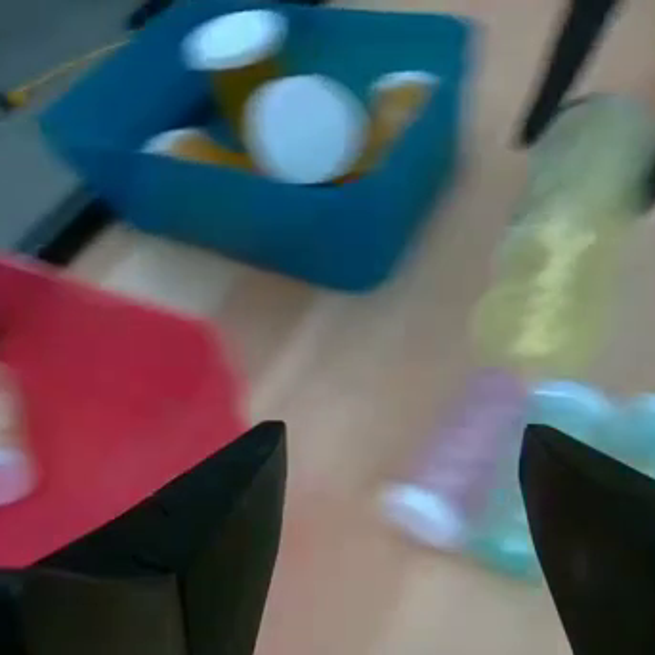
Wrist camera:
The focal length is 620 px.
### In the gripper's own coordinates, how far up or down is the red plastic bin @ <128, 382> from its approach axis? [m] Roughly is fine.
0.05 m down

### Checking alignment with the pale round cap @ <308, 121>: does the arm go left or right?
Left

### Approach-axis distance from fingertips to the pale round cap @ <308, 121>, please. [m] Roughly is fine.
~0.19 m

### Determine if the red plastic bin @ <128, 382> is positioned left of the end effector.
Yep

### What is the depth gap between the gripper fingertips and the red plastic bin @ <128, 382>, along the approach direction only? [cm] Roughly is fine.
~16 cm

